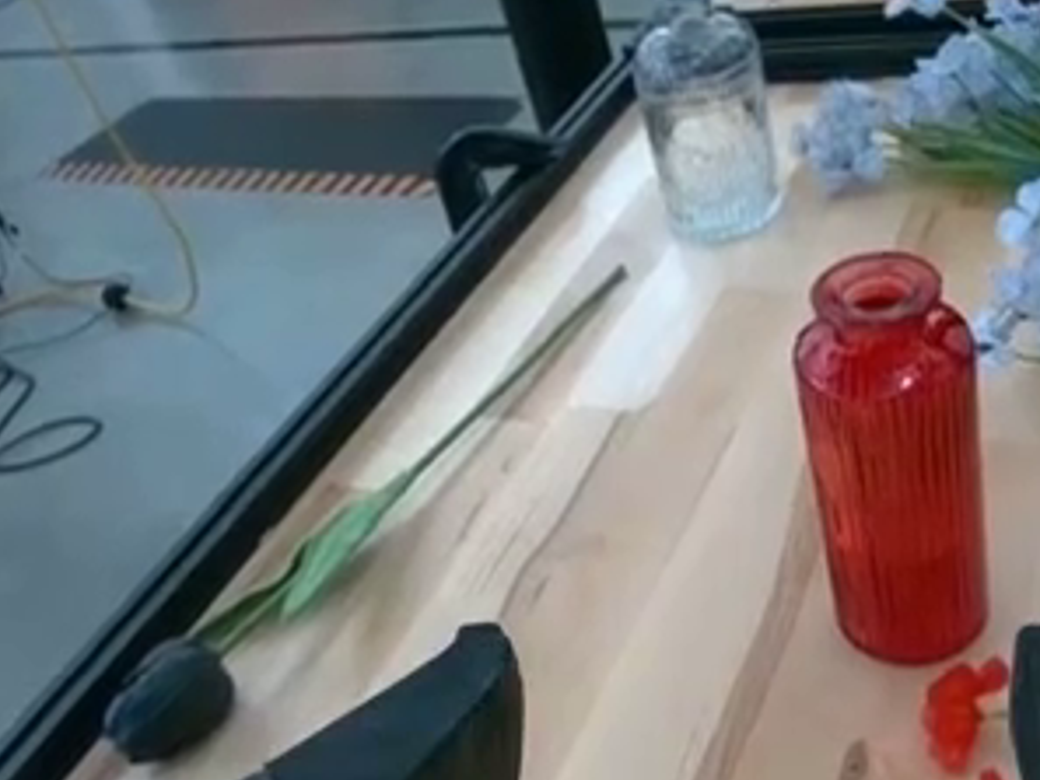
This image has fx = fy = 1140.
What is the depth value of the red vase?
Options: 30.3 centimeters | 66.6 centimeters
30.3 centimeters
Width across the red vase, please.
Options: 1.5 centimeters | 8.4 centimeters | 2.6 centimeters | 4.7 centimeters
4.7 centimeters
